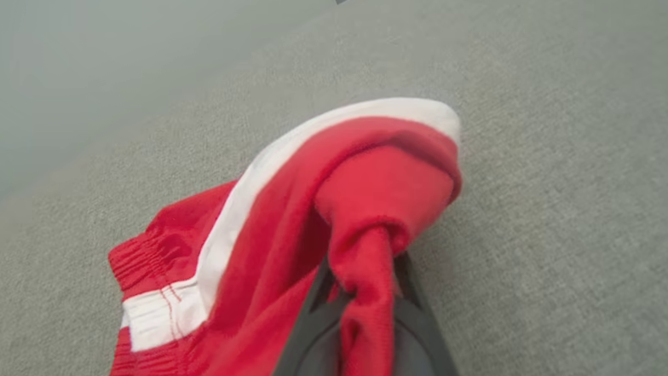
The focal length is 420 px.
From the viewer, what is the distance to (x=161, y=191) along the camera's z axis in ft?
0.89

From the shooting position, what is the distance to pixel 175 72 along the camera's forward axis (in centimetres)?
66.6

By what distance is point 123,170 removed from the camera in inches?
12.51

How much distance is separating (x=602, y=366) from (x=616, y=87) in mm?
125

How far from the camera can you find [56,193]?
1.141ft

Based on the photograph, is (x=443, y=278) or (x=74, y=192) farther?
(x=74, y=192)

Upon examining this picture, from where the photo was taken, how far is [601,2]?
22.4 cm

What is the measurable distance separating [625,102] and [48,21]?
2.244ft

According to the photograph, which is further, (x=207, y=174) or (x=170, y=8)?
(x=170, y=8)

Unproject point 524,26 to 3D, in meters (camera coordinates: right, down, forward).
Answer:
(0.108, -0.092, 0.235)

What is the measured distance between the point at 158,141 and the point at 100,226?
83 mm

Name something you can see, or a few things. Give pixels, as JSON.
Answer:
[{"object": "red garment", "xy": [257, 252]}, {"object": "elastic waistband", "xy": [141, 261]}]

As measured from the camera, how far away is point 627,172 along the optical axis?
0.495 ft

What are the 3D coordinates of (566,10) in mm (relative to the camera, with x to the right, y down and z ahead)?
(130, -99, 230)

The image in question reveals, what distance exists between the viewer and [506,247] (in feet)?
0.50

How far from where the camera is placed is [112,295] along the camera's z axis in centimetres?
22.2

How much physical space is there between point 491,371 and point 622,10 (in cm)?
20.1

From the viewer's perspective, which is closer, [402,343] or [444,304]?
[402,343]
